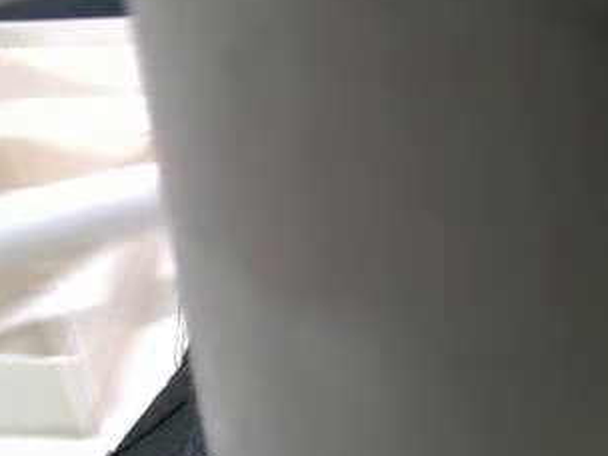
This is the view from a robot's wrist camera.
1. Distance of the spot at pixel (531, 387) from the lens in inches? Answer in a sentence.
The spot at pixel (531, 387) has a depth from the camera of 2 inches.
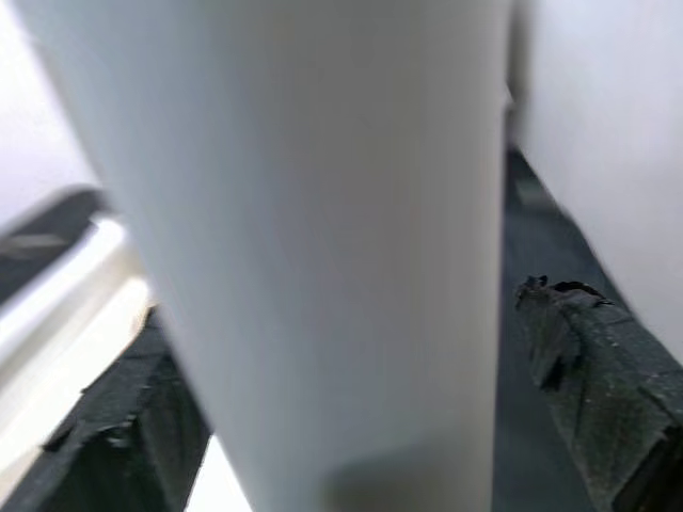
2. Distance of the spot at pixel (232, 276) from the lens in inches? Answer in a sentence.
The spot at pixel (232, 276) has a depth from the camera of 2 inches.
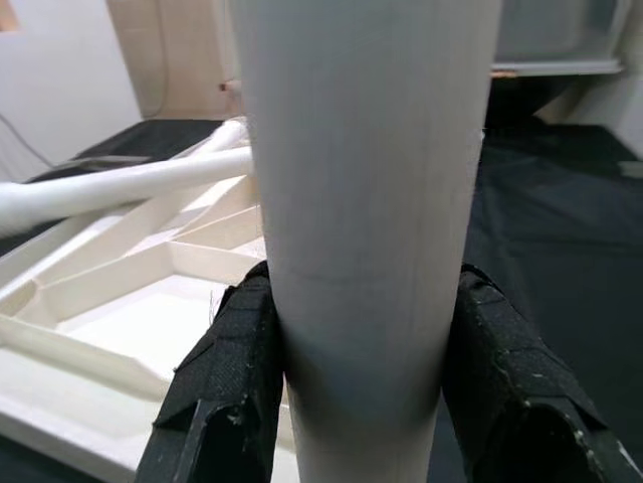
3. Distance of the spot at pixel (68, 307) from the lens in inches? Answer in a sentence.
The spot at pixel (68, 307) has a depth from the camera of 13 inches.
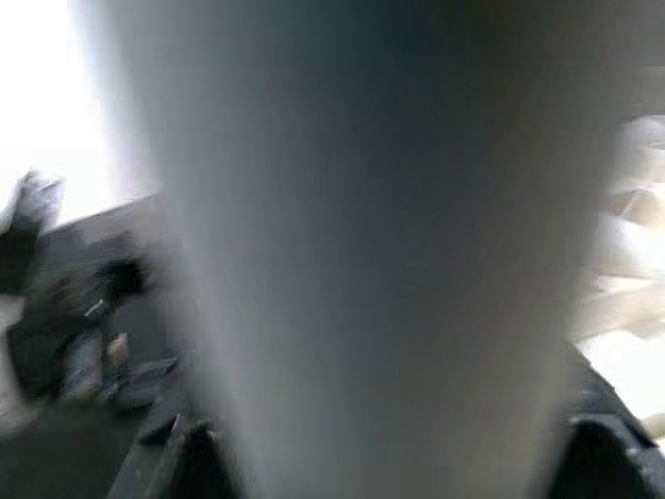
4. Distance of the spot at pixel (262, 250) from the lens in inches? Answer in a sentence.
The spot at pixel (262, 250) has a depth from the camera of 2 inches.
